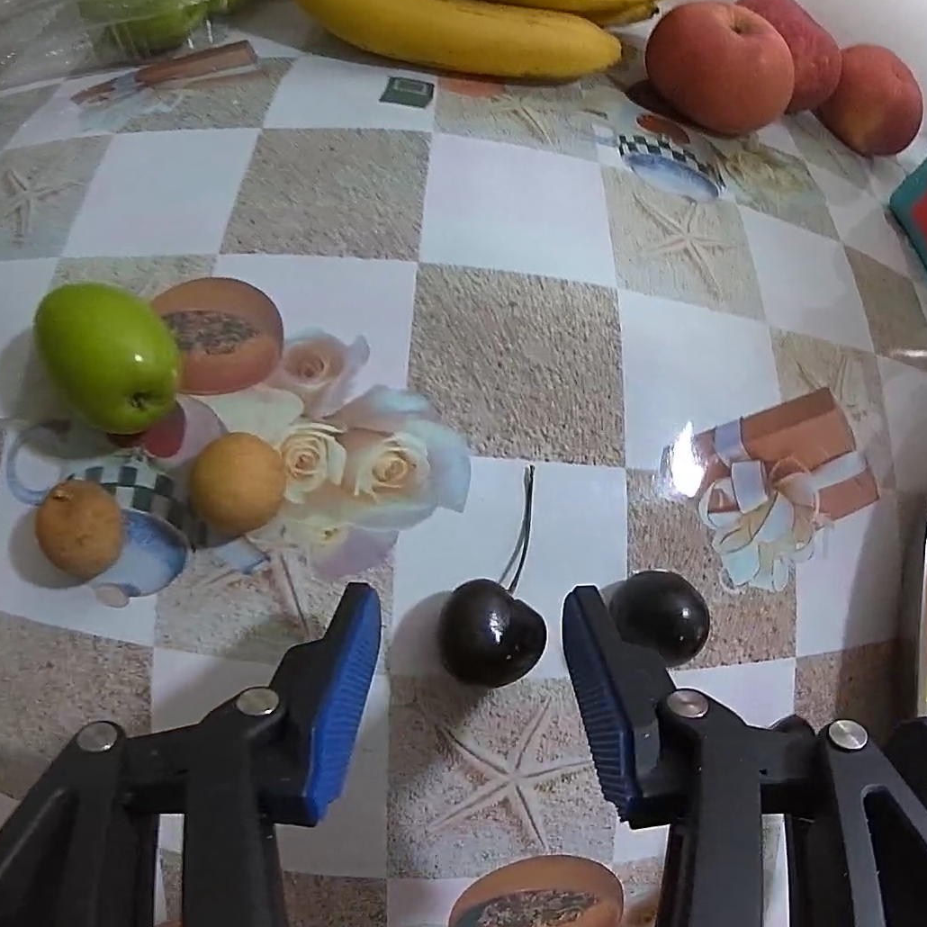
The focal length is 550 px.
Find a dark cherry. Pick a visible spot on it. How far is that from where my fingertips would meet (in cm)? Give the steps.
Where the fingertips would meet: pixel (464, 596), depth ≈ 13.1 cm
Dark cherry: pixel (489, 633), depth ≈ 12.5 cm
Ahead = object depth − fingertip depth = 12.5 − 13.1 = -0.6 cm
Right of the fingertips ≈ 0.6 cm
Down from the fingertips ≈ 0.8 cm
Straight-line distance = √(ahead² + right² + down²) = √((-0.6)² + 0.6² + 0.8²) = 1.2 cm
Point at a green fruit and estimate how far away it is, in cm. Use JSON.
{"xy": [108, 352], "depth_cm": 11.7}
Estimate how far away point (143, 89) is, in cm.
17.7
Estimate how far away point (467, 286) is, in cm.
16.8
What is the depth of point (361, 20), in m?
0.18
